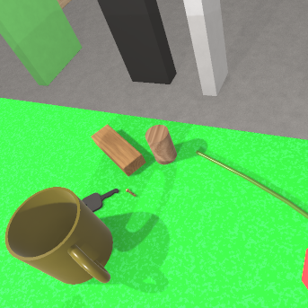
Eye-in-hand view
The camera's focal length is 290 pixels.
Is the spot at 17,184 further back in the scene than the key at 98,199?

yep

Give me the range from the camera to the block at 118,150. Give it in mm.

approx. 408 mm

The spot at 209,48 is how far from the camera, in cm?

approx. 150.6 cm

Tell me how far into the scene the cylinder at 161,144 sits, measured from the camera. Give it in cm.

approx. 36.4 cm

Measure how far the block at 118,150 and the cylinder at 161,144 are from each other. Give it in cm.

approx. 7.2 cm

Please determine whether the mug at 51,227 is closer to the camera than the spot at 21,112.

yep

